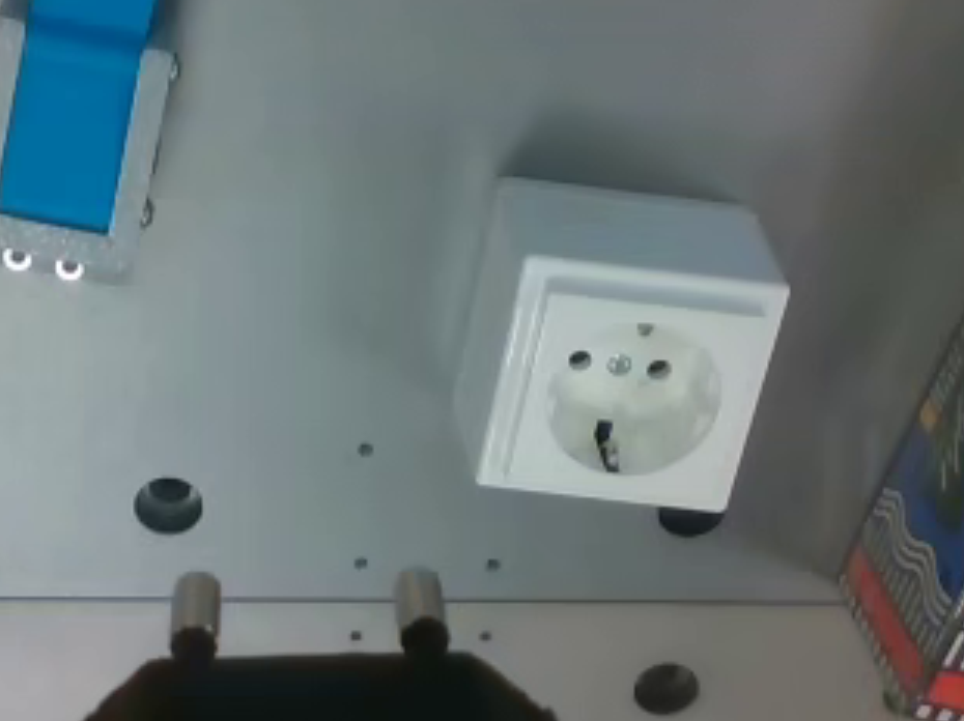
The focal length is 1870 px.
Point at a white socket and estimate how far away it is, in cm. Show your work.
Position in the image: (626, 309)
Endpoints: (602, 496), (639, 197)
Size in the image = √((639 − 602)² + (496 − 197)²) = 301 px
Physical size ≈ 7.2 cm
Depth = focal length × physical size / size in the image = 1870 × 7.2 / 301 = 44.7 cm
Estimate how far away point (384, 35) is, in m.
0.440
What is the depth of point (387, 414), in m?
0.490
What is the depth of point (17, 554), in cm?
50.8
